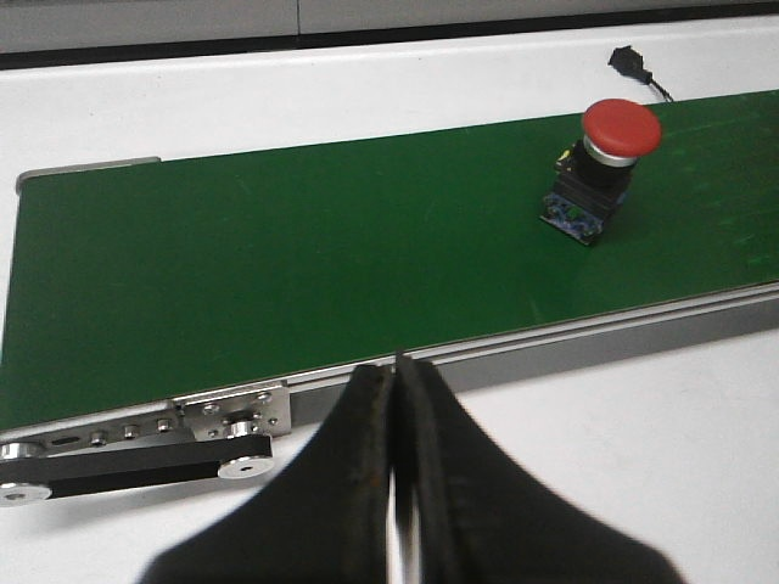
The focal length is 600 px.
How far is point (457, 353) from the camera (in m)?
0.309
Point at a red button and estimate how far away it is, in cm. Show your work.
Location: (621, 127)
Endpoints: (583, 121), (661, 134)
Size in pixels = sqrt((661 - 583)**2 + (134 - 121)**2) = 79 px
Actual size ~ 3.6 cm
Distance from the camera = focal length * actual size / size in pixels = 600 * 3.6 / 79 = 27.3 cm
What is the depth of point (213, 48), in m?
0.521
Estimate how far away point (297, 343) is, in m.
0.296
